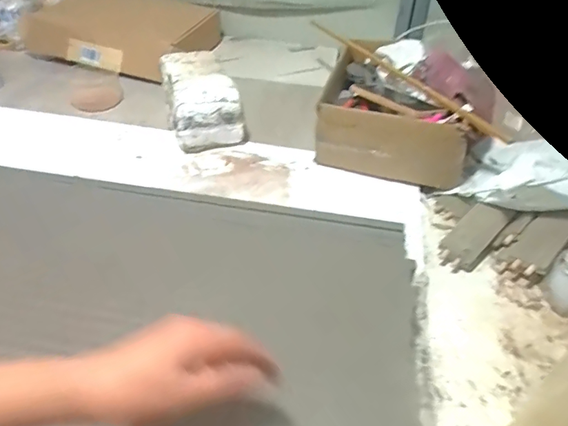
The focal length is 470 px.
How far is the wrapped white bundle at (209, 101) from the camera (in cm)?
89.8
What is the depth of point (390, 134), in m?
0.81
